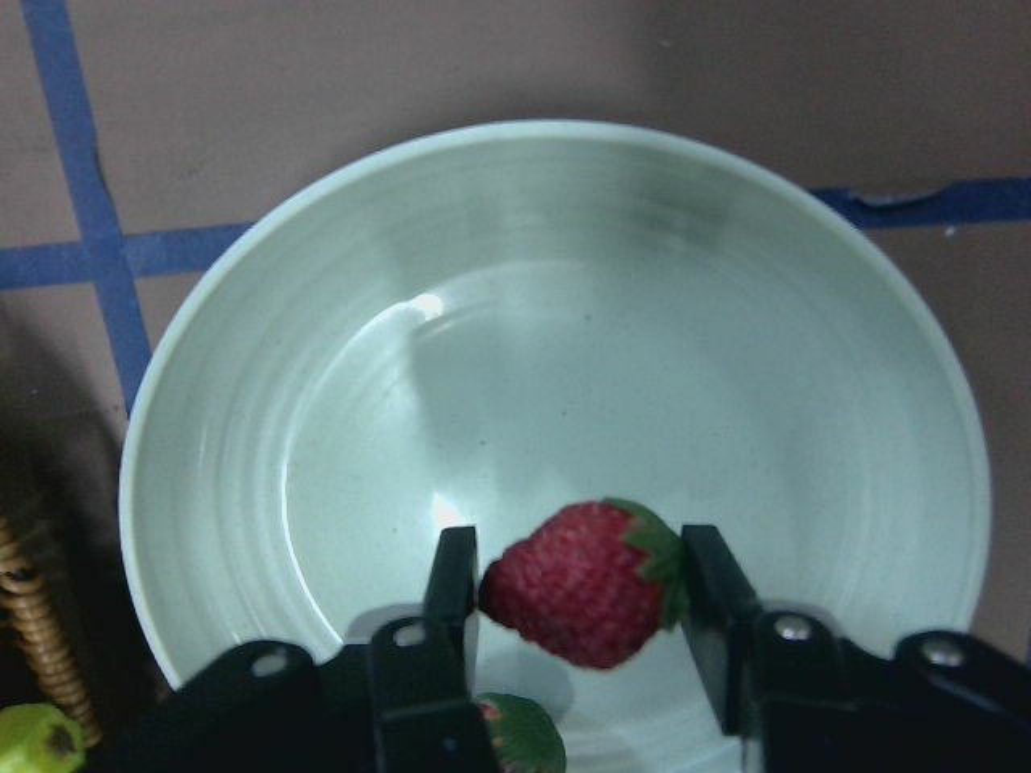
Find the distance between the strawberry @ (592, 583) and the plate @ (503, 322). Use centimeters. Roughly 6.6 centimeters
Is it the strawberry @ (592, 583) or the plate @ (503, 322) that's farther from the camera? The plate
Do you know how wide the strawberry @ (592, 583) is? Use centimeters. Roughly 3.4 centimeters
